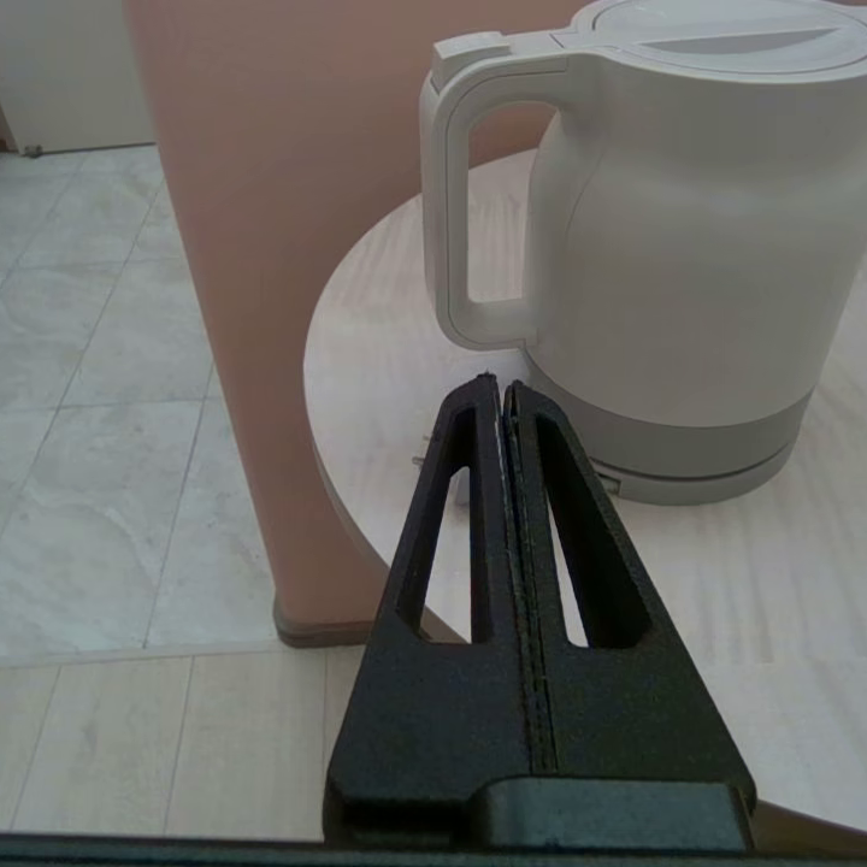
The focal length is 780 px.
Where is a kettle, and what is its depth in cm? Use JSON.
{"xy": [705, 166], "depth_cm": 26.2}
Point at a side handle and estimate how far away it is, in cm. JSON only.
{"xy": [496, 68], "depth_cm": 26.8}
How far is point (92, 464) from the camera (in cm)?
134.8
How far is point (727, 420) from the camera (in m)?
0.320
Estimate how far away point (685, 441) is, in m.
0.327
